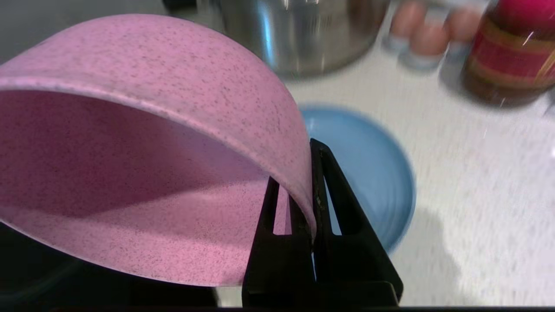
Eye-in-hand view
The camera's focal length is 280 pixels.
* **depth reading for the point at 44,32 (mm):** 461
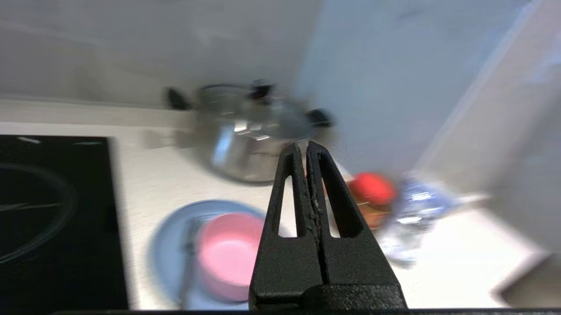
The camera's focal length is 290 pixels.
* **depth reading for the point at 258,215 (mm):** 492
